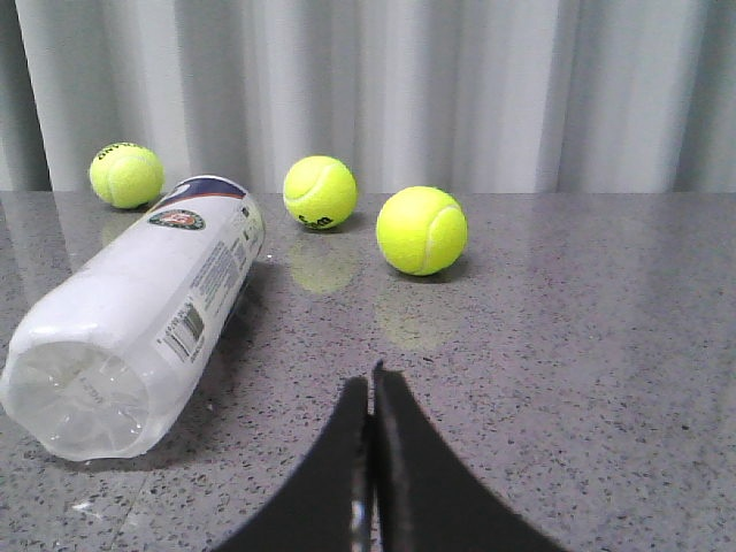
<question>Camera-to-surface at (181, 298) range?
A. 47 cm
B. 25 cm</question>
<answer>B</answer>
<question>I'd like to know the distance between the surface at (680, 516) and the surface at (181, 298).
A. 15 cm
B. 22 cm</question>
<answer>B</answer>
<question>what depth is the surface at (607, 354) at
A. 32 cm
B. 46 cm
C. 22 cm
D. 67 cm</question>
<answer>A</answer>
<question>How distant is the surface at (513, 322) from the surface at (580, 404)?
A. 8 cm
B. 4 cm</question>
<answer>A</answer>
<question>How much farther from the camera is the surface at (236, 266) than the surface at (73, 470)?
A. 17 cm
B. 9 cm</question>
<answer>B</answer>
<question>Does the surface at (680, 516) or the surface at (580, 404) sit farther from the camera?
A. the surface at (580, 404)
B. the surface at (680, 516)</question>
<answer>A</answer>
